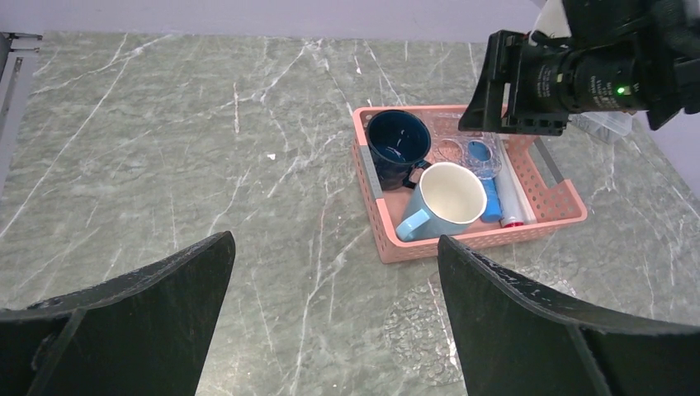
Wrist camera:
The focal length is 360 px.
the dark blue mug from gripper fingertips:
39.0 cm
